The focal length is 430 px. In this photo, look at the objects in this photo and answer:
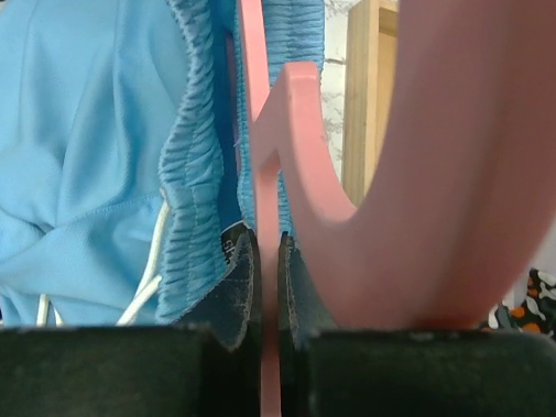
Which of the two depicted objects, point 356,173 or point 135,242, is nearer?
point 135,242

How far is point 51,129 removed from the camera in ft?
0.93

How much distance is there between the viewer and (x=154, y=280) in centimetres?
27.1

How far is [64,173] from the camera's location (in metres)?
0.27

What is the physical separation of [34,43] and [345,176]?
37.8 cm

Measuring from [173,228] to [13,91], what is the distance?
0.669 ft

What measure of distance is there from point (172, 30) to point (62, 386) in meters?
0.31

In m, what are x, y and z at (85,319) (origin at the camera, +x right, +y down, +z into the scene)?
(-0.117, 0.067, 0.264)

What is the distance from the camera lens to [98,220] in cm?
26.5

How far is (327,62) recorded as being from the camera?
0.56 metres

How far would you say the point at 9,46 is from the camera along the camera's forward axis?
30.6 cm

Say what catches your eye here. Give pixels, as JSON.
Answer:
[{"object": "hanger", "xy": [447, 143]}]

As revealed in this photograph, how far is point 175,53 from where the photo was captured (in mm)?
305

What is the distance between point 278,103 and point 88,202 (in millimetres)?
200

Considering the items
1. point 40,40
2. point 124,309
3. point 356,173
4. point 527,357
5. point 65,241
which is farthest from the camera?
point 356,173

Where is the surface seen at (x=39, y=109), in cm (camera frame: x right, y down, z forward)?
(-16.3, -6.8, 28.9)

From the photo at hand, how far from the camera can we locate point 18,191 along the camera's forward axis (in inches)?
10.58

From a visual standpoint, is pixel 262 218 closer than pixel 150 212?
Yes
